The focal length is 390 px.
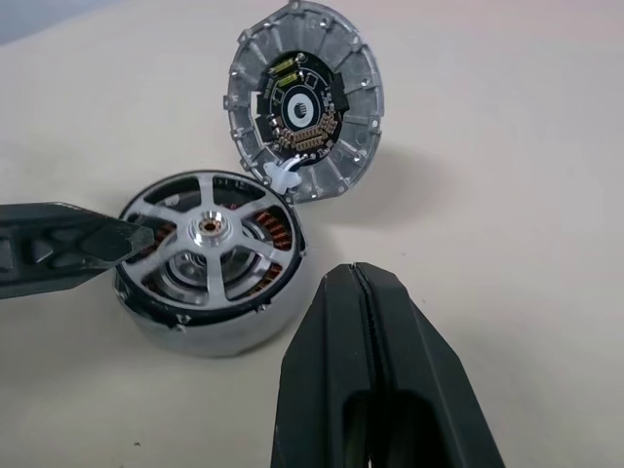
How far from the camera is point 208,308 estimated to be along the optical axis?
15.3cm

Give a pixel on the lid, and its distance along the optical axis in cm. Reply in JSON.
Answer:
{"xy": [301, 112], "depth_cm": 19.6}

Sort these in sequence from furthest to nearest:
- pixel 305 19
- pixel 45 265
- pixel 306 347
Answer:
pixel 305 19 → pixel 45 265 → pixel 306 347

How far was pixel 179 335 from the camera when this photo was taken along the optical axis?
0.513 ft

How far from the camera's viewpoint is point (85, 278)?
0.140 meters

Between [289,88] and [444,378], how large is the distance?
166 mm

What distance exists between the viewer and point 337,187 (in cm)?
19.6

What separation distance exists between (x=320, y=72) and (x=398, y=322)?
0.149 m

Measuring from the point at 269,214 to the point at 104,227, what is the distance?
7.1cm

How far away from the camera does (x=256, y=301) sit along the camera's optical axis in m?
0.157

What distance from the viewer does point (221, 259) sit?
0.543ft

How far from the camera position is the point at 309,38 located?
0.178m

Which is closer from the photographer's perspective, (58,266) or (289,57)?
(58,266)

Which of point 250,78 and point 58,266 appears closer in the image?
point 58,266

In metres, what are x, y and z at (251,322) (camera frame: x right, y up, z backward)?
(-0.023, -0.036, -0.159)

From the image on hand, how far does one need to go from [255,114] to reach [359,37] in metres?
0.065

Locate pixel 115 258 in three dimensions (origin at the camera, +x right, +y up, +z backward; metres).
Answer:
(-0.072, -0.009, -0.144)

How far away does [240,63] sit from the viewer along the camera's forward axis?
7.59 inches
